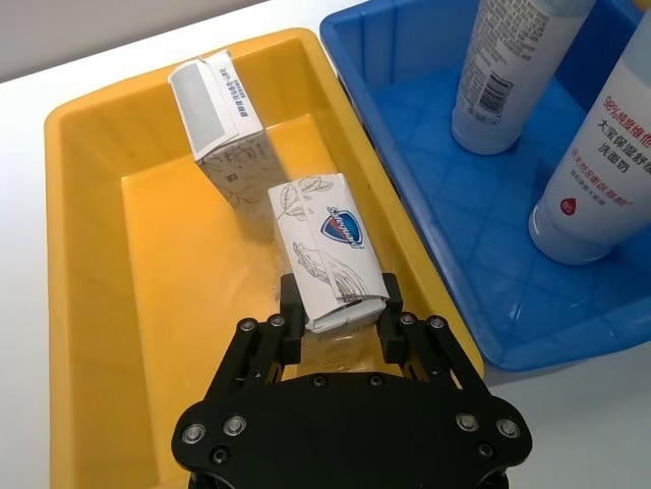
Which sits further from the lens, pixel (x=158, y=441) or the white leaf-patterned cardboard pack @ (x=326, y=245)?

pixel (x=158, y=441)

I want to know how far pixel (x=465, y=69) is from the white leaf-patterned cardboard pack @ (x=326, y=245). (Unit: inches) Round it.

7

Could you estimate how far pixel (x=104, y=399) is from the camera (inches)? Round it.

8

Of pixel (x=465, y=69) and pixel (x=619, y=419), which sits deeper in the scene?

pixel (x=465, y=69)

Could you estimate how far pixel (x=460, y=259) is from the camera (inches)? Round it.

10

